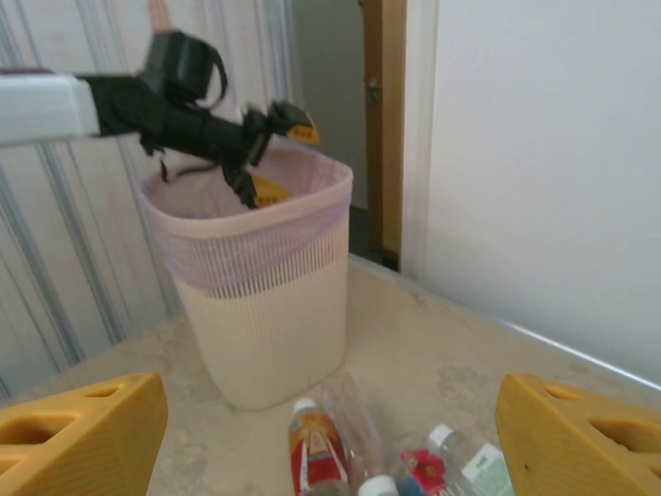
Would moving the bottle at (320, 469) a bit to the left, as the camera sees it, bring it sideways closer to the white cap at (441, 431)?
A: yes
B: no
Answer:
B
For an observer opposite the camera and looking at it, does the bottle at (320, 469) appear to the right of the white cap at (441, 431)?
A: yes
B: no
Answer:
A
